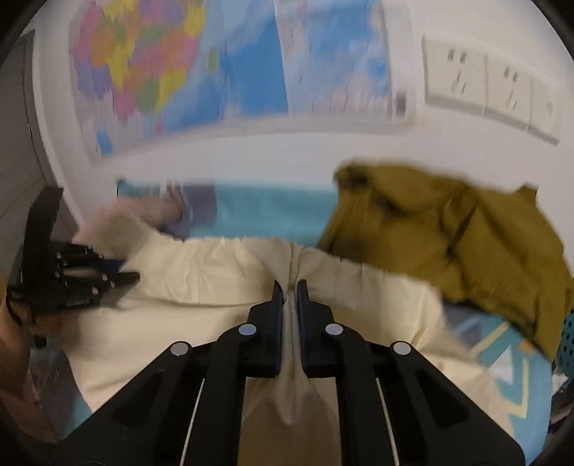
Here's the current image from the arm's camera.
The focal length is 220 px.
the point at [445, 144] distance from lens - 18.5 cm
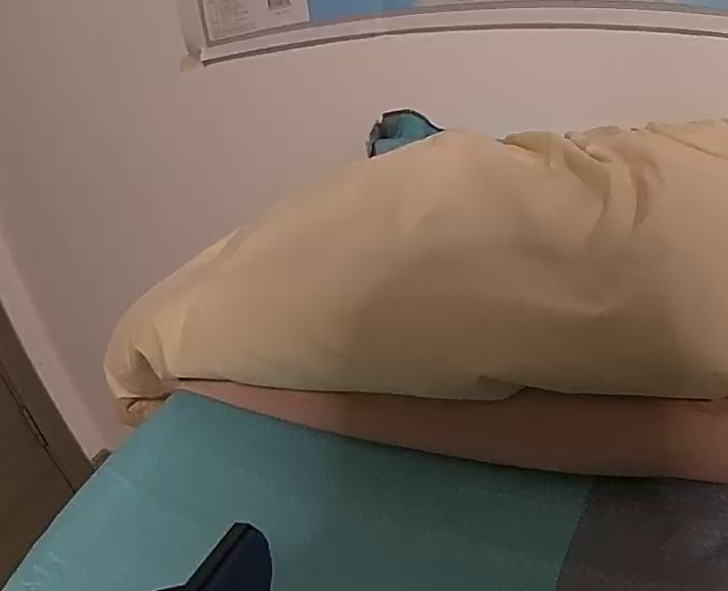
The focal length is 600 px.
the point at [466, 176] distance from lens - 28.4 cm
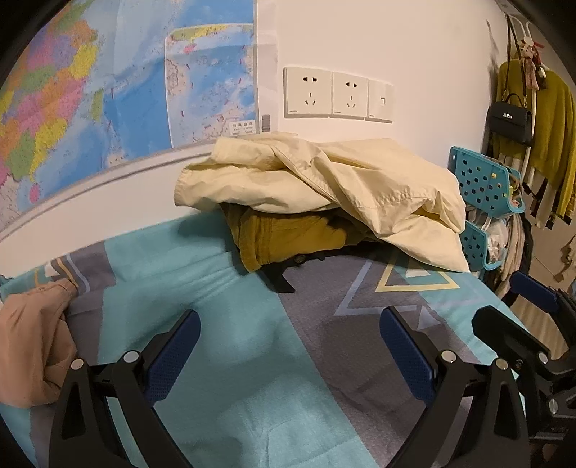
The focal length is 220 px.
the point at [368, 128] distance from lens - 37.7 cm
